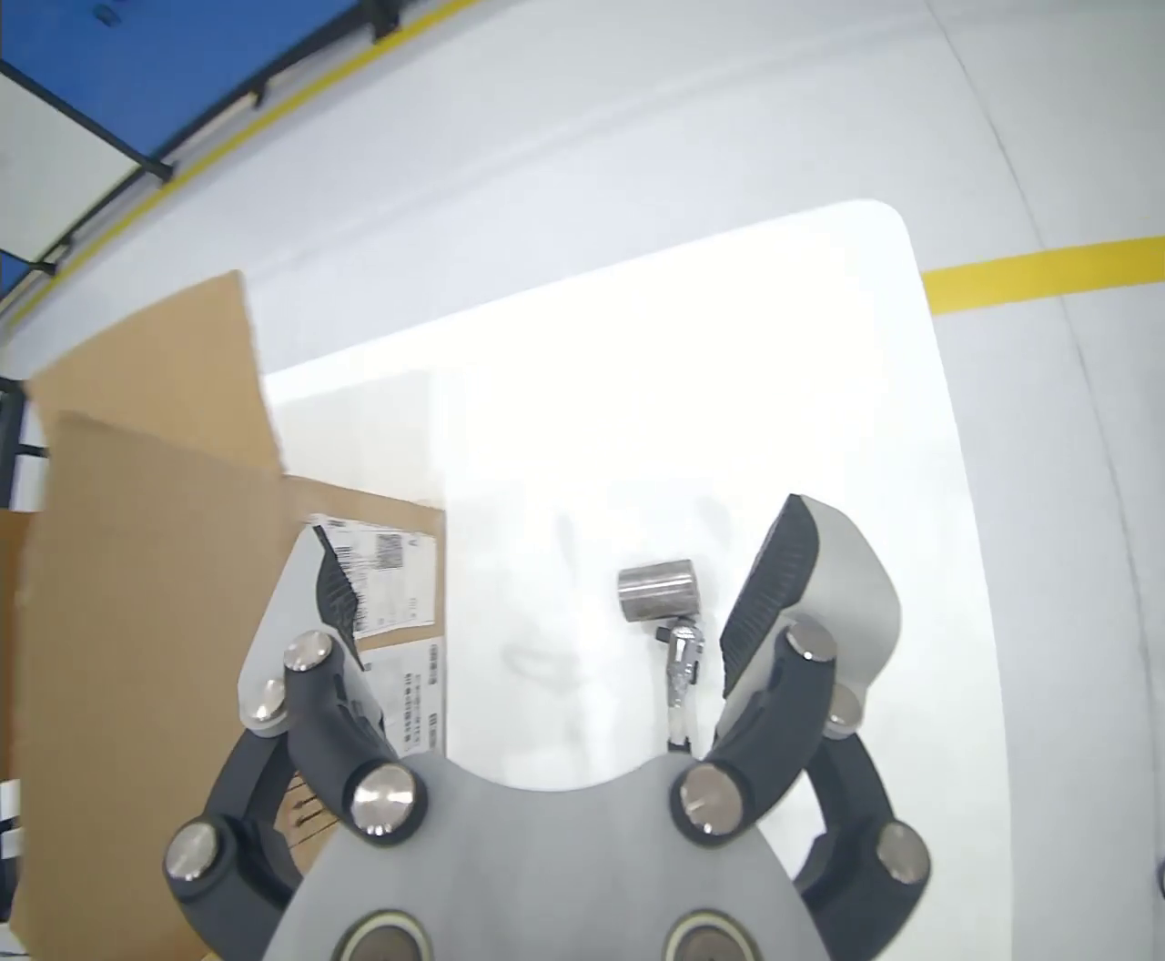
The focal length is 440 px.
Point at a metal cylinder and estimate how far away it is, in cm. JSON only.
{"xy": [653, 591], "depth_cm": 29.8}
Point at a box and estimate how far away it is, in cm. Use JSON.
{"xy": [171, 519], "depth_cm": 18.5}
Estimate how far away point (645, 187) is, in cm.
108.9
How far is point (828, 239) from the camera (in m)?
0.313
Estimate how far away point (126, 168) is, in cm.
196.0
